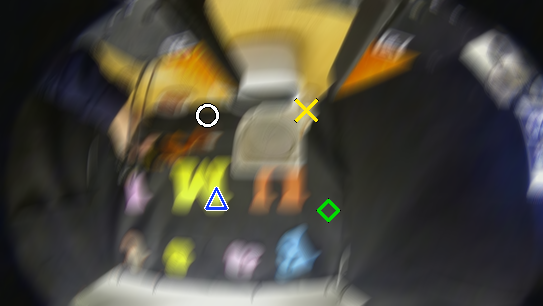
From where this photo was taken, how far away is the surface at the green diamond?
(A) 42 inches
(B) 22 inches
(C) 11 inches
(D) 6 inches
A
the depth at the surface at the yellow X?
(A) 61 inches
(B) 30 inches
B
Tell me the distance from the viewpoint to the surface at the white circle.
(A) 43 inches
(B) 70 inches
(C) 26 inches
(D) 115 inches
A
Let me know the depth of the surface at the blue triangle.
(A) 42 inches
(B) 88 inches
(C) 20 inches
A
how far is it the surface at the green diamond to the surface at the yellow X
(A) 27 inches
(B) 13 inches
A
